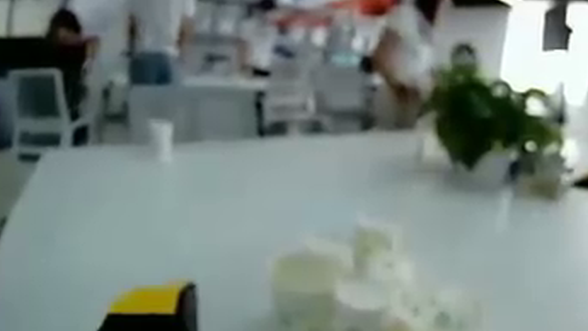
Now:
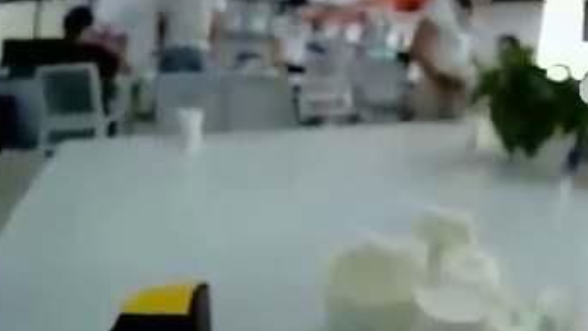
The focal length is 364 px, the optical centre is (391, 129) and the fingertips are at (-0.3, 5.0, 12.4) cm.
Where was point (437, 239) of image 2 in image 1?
[363, 246]
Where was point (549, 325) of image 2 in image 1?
[445, 318]
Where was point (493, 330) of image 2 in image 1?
[395, 318]
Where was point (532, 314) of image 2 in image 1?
[431, 308]
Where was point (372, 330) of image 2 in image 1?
[303, 314]
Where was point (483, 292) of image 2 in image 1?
[390, 288]
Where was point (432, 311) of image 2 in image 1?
[347, 301]
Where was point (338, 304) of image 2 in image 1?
[282, 294]
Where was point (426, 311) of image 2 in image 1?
[343, 301]
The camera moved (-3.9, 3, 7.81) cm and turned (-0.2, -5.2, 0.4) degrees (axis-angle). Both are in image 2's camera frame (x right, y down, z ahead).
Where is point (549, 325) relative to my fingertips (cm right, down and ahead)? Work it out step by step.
In image 1: (445, 318)
Lens distortion: too large to triangulate
Estimated depth ~ 23.4 cm
Right of the camera ~ 12.3 cm
Down from the camera ~ 15.2 cm
From the fingertips = (right, down, depth) - fingertips = (12.3, 15.2, 23.4) - (-0.3, 5.0, 12.4) = (12.6, 10.2, 11.0) cm
Between the fingers? no
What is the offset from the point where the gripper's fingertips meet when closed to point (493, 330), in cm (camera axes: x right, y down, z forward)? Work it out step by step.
In image 1: (395, 318)
Lens distortion: too large to triangulate
Estimated depth ~ 21.9 cm
Right of the camera ~ 7.1 cm
Down from the camera ~ 14.0 cm
From the fingertips = (right, down, depth) - fingertips = (7.1, 14.0, 21.9) - (-0.3, 5.0, 12.4) = (7.4, 9.0, 9.5) cm
Between the fingers? no
